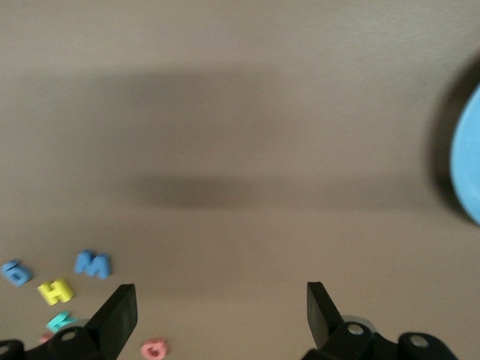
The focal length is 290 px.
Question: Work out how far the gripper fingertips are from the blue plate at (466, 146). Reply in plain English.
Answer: Estimated at 9 inches.

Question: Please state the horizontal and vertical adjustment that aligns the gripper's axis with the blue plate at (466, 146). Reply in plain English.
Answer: Move 8 inches right and 3 inches up.

